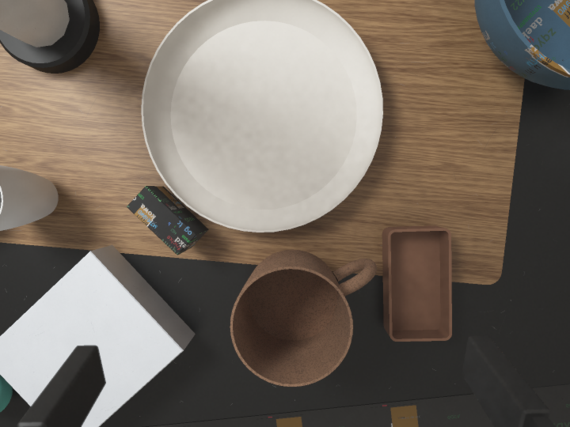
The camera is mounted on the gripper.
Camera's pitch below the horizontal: 86°
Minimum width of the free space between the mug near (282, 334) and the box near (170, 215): 6 centimetres
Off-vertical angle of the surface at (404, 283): 90°
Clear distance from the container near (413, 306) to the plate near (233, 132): 5 centimetres
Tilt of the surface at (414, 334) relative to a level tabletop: 89°
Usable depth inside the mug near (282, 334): 8 centimetres
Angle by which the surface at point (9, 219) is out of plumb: 2°
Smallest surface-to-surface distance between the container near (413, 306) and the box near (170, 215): 17 centimetres
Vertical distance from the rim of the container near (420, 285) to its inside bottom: 2 centimetres
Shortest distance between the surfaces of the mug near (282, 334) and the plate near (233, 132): 2 centimetres
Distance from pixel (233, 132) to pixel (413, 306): 24 centimetres
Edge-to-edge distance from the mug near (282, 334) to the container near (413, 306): 2 centimetres
